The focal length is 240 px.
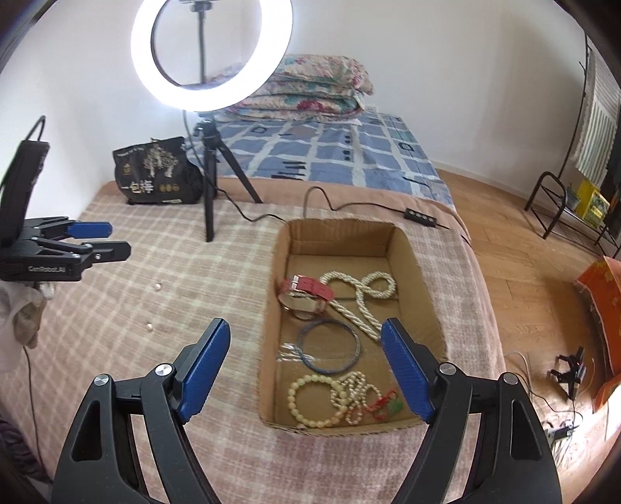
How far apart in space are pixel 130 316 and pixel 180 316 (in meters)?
0.087

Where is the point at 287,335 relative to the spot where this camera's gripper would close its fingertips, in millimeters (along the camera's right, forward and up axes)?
(-21, 136, -53)

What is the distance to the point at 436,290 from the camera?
309 mm

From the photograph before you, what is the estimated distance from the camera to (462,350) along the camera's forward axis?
242 millimetres

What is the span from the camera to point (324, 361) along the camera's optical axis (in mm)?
242

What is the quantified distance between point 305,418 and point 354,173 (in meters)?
0.554

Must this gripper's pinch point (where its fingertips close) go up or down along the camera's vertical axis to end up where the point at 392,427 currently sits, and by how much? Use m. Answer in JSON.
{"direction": "down", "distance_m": 0.099}

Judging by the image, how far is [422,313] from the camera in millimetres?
239

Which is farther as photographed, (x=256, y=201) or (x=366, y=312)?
(x=256, y=201)

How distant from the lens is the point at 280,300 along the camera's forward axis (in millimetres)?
272

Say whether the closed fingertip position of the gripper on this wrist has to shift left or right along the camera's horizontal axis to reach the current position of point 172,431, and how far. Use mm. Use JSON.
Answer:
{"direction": "left", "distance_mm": 36}

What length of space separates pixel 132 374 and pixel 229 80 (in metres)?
0.396

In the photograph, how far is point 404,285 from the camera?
0.288 meters

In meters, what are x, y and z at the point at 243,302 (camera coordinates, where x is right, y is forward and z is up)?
(-0.079, 0.298, -0.057)

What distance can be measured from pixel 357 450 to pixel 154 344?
267mm

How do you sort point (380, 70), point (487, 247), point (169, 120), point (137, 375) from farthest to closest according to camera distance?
point (380, 70), point (487, 247), point (169, 120), point (137, 375)

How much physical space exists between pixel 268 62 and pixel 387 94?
4.287 feet

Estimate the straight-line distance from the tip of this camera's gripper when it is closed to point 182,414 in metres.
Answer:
0.085

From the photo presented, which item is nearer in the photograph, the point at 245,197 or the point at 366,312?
the point at 366,312

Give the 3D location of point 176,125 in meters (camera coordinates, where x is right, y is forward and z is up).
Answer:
(-0.541, 0.779, 0.555)

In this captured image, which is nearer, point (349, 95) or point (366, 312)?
point (366, 312)

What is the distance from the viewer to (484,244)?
87.3 cm

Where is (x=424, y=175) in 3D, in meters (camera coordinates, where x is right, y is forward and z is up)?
(0.346, 0.608, 0.240)

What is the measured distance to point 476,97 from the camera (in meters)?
0.944

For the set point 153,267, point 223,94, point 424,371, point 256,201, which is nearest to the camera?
point 424,371

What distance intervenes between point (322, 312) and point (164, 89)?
0.399 metres

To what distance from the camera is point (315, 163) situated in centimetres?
61.1
